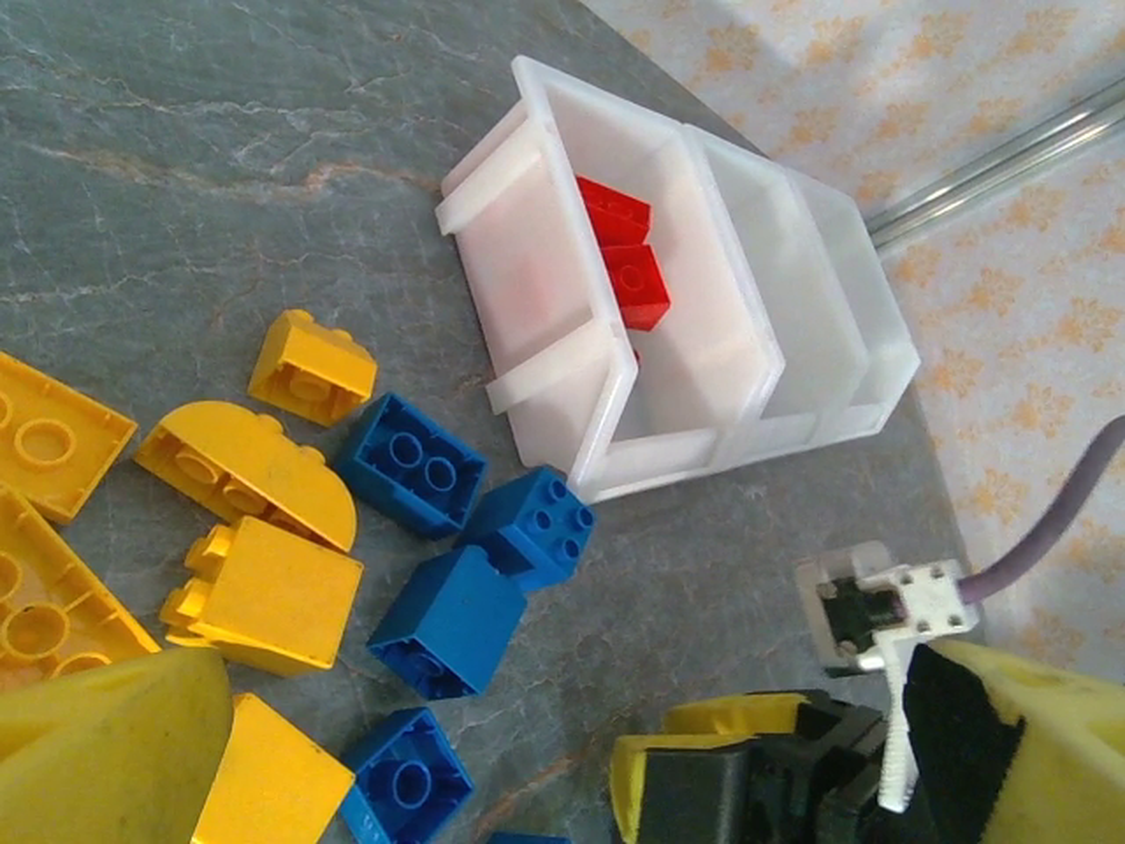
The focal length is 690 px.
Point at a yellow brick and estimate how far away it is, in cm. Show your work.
Pixel: (313, 373)
Endpoints: (263, 347), (371, 390)
Apparent size = √((371 - 263)² + (390 - 347)²) = 116 px
Physical size ≈ 4.0 cm
Depth = focal length · physical size / apparent size = 690 · 4.0 / 116 = 23.8 cm
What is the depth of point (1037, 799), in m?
0.067
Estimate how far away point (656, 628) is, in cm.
33.4
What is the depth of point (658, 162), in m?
0.362
